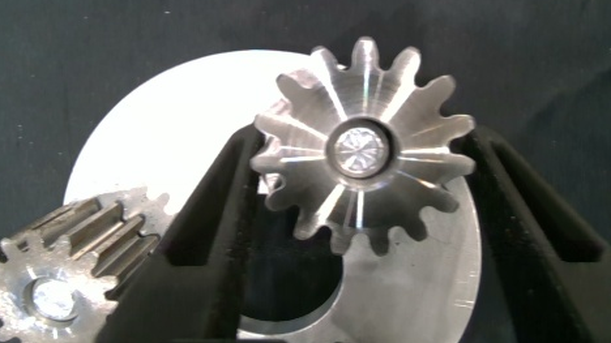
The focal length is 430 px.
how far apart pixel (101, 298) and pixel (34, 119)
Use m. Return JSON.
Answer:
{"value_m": 0.068}
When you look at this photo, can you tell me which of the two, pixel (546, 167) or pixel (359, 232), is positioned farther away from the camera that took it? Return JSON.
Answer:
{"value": "pixel (546, 167)"}
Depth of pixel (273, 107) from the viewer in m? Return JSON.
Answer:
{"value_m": 0.098}
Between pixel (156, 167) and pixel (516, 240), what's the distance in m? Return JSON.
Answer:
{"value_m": 0.104}
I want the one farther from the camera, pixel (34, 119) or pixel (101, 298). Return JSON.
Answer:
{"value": "pixel (34, 119)"}
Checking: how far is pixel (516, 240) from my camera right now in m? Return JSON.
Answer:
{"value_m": 0.085}
